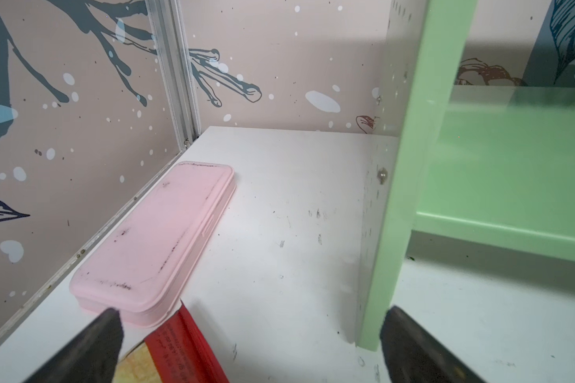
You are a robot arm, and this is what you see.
Laterally, the pink case at pixel x=134, y=273 lies away from the gripper tips by 3.8 inches left.
Along where the gripper points, the separation between its tips and the pink case at pixel x=134, y=273 is 4.0 inches.
